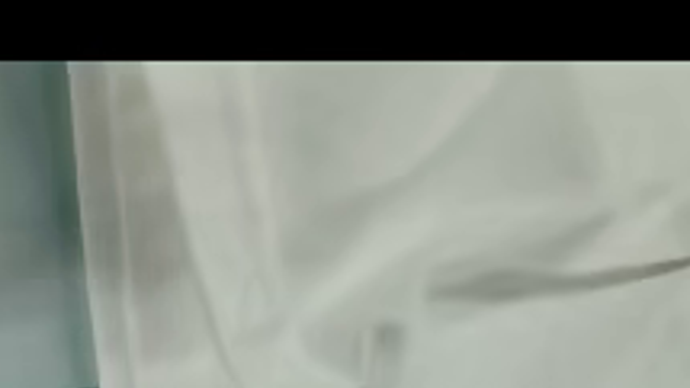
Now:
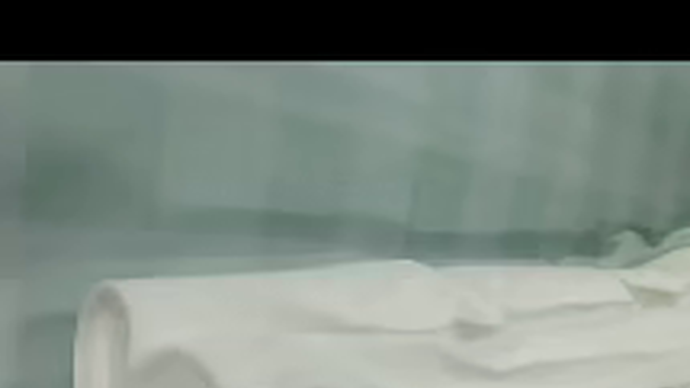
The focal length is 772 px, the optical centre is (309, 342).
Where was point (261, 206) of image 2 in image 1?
out of view
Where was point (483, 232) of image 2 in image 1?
out of view
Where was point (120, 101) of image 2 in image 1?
out of view
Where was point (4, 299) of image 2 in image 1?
out of view
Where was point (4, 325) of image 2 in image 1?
out of view
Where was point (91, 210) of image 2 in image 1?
out of view
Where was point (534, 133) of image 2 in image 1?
out of view
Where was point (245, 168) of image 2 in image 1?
out of view
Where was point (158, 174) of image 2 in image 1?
out of view
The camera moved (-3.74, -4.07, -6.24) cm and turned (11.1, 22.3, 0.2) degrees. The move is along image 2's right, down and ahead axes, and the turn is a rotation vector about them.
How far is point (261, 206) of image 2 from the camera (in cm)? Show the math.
Match in image 1: out of view, so can't triangulate
Depth by eye: about 24.1 cm
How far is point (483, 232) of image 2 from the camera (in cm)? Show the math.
Match in image 1: out of view, so can't triangulate
Depth by eye: about 33.9 cm
